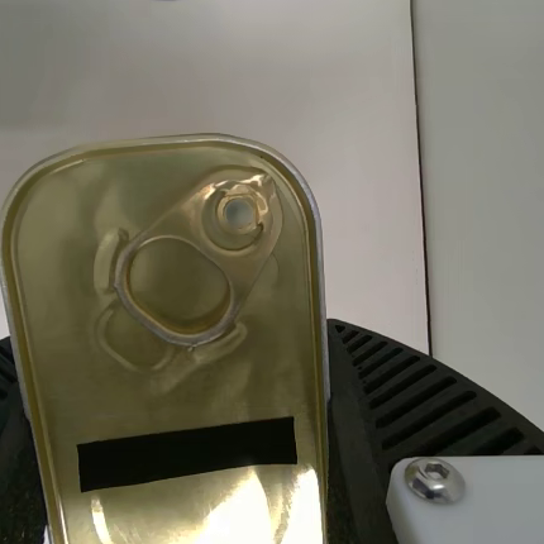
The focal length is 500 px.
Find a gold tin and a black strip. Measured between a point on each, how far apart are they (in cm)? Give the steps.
Gold tin: pixel (161, 268), depth ≈ 8.3 cm
Black strip: pixel (149, 458), depth ≈ 8.7 cm
Gap across the image ≈ 3.3 cm
Depth gap = 8.7 − 8.3 = 0.4 cm
Total distance = √(gap across the image² + depth gap²) = √(3.3² + 0.4²) = 3.3 cm
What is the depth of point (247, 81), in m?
0.20
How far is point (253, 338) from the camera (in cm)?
8.6
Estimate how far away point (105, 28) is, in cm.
18.1
